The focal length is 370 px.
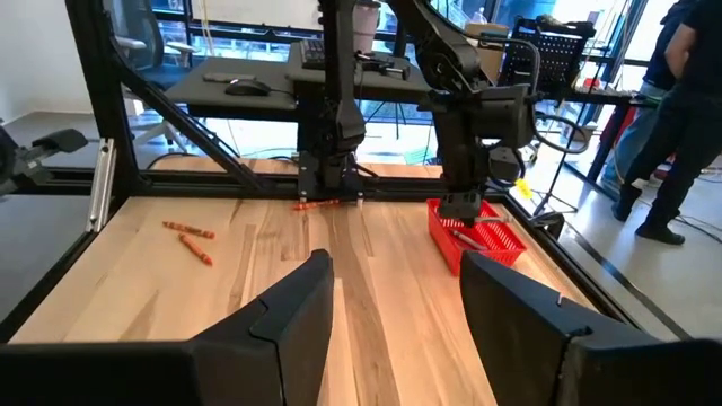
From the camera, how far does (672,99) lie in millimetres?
2232

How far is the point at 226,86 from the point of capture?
110.0cm

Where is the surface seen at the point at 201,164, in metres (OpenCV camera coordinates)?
(-0.354, -0.082, 0.772)

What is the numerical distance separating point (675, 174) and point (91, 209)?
9.777 feet

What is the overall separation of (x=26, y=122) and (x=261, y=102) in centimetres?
315.3

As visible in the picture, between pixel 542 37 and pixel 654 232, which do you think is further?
pixel 654 232

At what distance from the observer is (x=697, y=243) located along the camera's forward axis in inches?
98.83

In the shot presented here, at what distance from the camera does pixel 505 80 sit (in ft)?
7.328

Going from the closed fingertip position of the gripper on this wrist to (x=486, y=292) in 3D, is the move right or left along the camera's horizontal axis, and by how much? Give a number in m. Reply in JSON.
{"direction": "right", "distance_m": 0.018}

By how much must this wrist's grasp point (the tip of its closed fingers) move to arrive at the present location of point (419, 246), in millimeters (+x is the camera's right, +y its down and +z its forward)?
(75, 55, 504)

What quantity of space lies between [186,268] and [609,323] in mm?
534

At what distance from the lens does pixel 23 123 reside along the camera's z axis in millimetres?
2907

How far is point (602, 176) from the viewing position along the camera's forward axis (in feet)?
10.416

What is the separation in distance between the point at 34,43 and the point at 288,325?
3977mm

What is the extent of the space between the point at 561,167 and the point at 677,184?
88.3cm

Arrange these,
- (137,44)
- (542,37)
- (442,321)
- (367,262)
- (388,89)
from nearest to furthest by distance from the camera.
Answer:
(442,321), (367,262), (388,89), (542,37), (137,44)

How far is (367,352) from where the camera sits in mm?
420

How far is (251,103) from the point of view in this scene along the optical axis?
3.302 ft

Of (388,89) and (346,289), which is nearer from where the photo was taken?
(346,289)

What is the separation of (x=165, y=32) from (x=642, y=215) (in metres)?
4.074

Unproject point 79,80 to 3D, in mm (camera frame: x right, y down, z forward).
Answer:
(-2421, -1022, 3025)

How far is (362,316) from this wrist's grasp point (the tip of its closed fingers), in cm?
38.0

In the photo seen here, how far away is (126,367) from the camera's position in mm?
34

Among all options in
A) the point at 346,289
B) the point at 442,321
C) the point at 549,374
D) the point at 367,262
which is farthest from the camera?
the point at 367,262

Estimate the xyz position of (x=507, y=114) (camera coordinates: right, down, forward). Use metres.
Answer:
(0.167, -0.106, 0.439)

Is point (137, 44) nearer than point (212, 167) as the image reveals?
No

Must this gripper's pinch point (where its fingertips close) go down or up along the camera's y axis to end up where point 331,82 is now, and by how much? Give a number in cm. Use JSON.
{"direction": "up", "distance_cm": 21.8}
